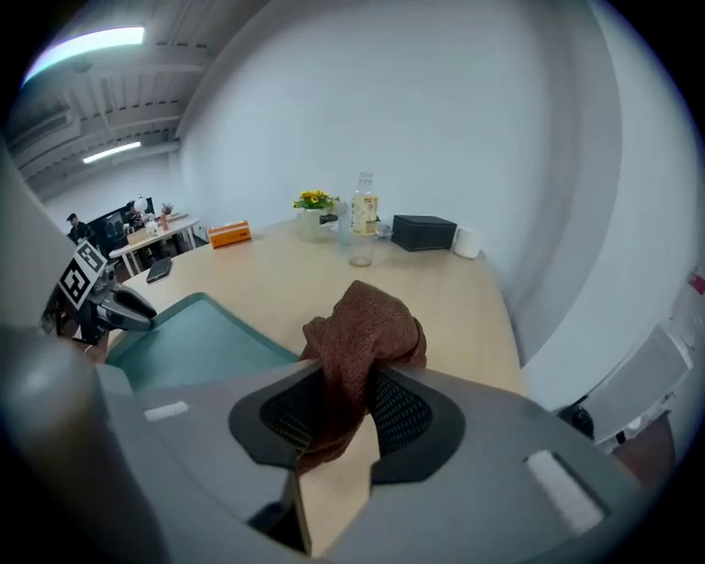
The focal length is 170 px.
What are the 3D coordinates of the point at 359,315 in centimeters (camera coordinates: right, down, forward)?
(0.5, 2.3, 9.8)

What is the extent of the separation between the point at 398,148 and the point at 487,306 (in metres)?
0.695

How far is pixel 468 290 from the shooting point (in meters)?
0.334

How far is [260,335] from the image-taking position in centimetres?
21.2

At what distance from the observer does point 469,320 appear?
0.831ft

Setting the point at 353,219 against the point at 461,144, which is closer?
the point at 353,219

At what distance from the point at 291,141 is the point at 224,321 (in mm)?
1103

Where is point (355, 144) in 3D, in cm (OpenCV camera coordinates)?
(1.6, -63.7, 67.2)

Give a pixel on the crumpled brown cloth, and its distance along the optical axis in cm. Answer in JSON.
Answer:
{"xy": [362, 329], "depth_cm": 9.1}

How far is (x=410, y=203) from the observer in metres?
0.675

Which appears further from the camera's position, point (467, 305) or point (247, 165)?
point (247, 165)

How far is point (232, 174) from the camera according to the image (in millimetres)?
1278

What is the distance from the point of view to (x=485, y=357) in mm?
186

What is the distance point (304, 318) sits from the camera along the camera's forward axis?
0.833 ft

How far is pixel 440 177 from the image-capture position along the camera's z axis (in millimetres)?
567

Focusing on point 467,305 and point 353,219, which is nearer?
point 467,305

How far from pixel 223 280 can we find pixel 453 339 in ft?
1.602

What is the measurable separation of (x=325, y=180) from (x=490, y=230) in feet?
2.776
